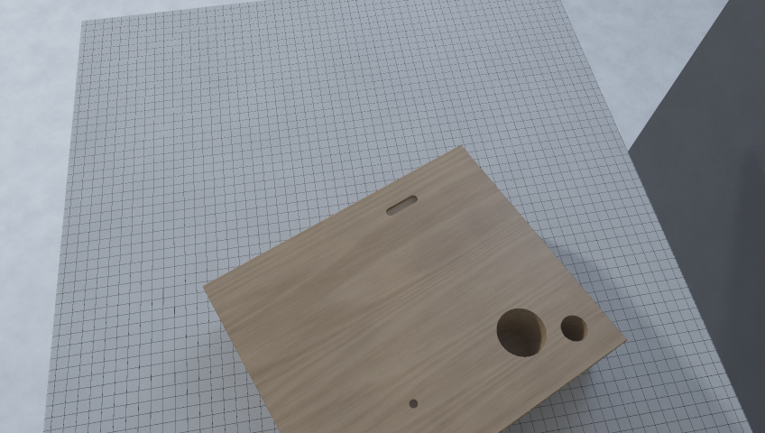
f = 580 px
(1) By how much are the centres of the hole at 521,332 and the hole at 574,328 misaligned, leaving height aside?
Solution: 3.5 centimetres
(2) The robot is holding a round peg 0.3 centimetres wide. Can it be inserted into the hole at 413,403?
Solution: yes
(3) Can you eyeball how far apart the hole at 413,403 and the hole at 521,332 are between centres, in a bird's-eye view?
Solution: 8.5 centimetres
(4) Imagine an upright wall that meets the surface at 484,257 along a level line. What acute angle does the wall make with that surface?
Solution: 90 deg
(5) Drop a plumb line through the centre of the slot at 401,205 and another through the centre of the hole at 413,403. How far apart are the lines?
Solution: 13.9 centimetres
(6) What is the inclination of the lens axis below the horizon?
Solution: 62 deg
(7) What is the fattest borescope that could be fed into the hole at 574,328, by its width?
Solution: 1.8 centimetres
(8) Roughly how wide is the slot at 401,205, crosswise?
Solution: 0.6 centimetres
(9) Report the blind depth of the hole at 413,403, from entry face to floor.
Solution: 0.5 centimetres
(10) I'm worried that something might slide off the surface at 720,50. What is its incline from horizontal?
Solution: 90 deg
